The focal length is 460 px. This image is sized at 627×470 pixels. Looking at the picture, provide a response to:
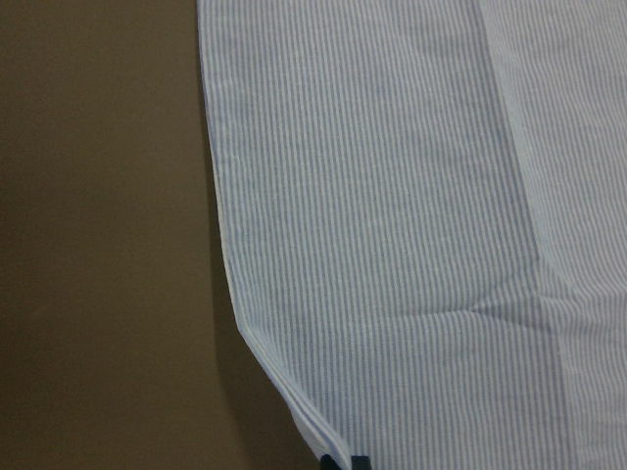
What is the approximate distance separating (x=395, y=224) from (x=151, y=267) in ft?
0.331

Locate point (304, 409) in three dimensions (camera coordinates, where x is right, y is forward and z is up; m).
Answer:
(-0.004, 0.170, -0.064)

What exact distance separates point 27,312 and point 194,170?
0.083m

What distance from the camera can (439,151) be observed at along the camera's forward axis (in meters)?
0.202

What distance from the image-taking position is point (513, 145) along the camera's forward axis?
0.203 meters

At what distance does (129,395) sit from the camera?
0.170 m

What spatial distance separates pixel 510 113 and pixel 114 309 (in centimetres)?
18.9

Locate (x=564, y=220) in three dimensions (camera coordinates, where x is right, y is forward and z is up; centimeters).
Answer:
(11.1, 20.1, 0.8)

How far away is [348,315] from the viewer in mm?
183

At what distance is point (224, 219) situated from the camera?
0.612ft

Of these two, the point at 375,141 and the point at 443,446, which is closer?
the point at 443,446

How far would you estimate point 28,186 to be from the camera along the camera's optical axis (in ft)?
0.594

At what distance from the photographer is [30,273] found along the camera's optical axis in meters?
0.174

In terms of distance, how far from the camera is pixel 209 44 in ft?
0.659

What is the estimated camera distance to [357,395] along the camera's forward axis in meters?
0.177

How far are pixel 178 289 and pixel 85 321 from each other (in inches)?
1.42

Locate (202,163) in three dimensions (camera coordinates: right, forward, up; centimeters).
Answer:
(-4.7, 19.0, 3.1)

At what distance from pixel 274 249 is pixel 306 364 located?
47mm

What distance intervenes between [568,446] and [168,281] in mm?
171

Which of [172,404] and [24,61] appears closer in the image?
[172,404]
